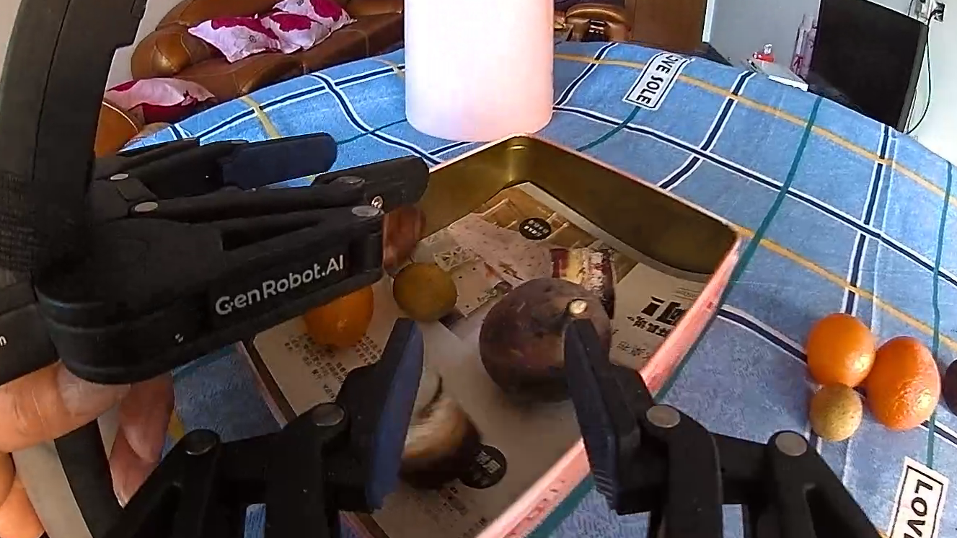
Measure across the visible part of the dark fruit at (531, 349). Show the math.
Real size ≈ 4.7 cm
Edges: (499, 386), (584, 289)
Apparent size = √((584 - 499)² + (386 - 289)²) = 129 px
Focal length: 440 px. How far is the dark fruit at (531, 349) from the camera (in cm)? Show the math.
Depth = focal length · real size / apparent size = 440 · 4.7 / 129 = 16.0 cm
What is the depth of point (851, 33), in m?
1.23
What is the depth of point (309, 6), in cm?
251.2
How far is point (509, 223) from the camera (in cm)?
26.6
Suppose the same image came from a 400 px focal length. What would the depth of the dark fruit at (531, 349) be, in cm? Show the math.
Depth = focal length · real size / apparent size = 400 · 4.7 / 129 = 14.6 cm
